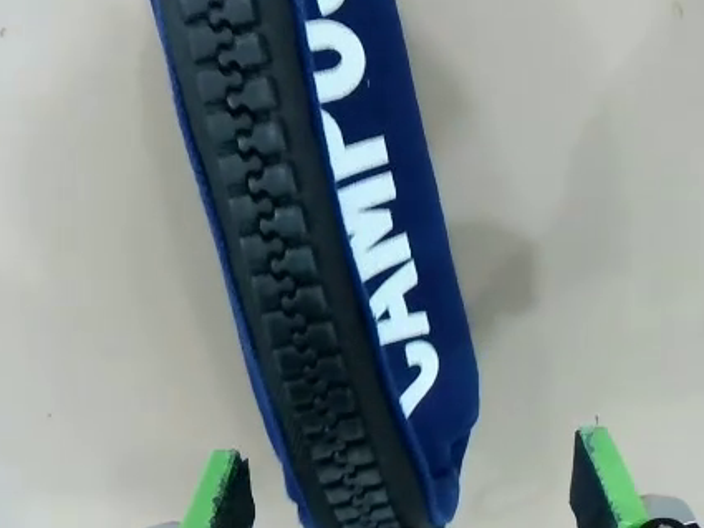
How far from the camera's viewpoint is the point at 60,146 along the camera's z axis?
20.5 cm

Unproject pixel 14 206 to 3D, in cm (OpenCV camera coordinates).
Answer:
(-13.6, -2.3, 21.4)

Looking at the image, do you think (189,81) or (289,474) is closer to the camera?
(189,81)

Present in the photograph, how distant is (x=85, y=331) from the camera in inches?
9.13

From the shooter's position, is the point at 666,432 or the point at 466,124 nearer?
the point at 466,124

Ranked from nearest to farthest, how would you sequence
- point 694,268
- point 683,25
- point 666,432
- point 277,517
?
1. point 683,25
2. point 694,268
3. point 666,432
4. point 277,517

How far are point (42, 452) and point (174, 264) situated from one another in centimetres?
13.2

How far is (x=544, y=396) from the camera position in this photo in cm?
23.0

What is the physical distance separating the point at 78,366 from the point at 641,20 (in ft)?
0.850

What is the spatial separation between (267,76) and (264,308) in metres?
0.045

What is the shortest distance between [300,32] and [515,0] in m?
0.105

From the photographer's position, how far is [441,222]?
20.1cm

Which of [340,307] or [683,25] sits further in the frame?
[683,25]

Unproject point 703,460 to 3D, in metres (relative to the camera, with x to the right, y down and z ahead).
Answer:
(0.165, 0.094, 0.239)

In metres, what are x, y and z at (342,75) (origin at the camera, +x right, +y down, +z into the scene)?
(-0.003, -0.055, 0.169)

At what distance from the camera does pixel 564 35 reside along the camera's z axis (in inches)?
7.16

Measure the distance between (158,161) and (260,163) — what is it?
0.110 meters

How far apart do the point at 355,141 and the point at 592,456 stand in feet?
0.357

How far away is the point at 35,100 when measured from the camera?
199 millimetres

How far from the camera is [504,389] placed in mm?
230

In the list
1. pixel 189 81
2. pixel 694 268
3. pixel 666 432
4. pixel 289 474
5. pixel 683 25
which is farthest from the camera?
pixel 666 432

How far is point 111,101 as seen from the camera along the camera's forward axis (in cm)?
19.8

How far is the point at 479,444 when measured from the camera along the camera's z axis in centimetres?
23.9
